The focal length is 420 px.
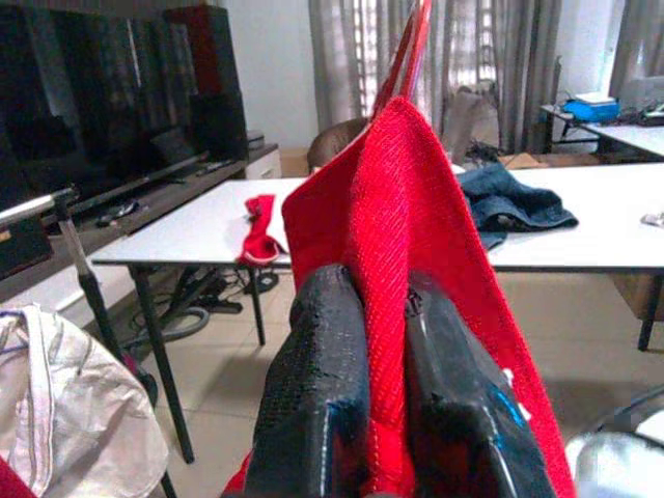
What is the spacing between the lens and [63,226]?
0.766 metres

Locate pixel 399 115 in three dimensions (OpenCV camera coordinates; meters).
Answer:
(0.015, -0.030, 0.093)

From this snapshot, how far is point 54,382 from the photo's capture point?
24.57 inches

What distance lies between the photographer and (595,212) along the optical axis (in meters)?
0.923

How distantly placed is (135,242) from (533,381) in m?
1.078

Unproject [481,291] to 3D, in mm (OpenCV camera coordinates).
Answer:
(34, 9, 97)

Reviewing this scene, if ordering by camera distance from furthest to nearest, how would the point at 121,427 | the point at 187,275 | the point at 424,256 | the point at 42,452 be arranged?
the point at 187,275 → the point at 121,427 → the point at 42,452 → the point at 424,256

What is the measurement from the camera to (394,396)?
6.3cm

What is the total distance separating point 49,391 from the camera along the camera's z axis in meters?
0.603

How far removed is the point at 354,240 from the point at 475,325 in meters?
0.039

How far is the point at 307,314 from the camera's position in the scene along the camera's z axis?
0.066 meters

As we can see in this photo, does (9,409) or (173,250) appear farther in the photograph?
(173,250)

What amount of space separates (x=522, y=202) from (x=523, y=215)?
32 mm

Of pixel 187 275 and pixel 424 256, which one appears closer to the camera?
pixel 424 256

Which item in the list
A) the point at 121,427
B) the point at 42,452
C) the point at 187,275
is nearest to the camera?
the point at 42,452

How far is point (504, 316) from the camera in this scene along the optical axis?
96mm

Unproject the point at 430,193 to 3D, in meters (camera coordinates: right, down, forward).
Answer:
(0.022, -0.013, 0.095)

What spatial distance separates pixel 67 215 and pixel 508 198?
33.94 inches

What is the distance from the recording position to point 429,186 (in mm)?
95

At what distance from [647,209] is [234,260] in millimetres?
908

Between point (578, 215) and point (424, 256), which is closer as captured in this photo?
point (424, 256)

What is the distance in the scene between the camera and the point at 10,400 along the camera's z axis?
2.016ft
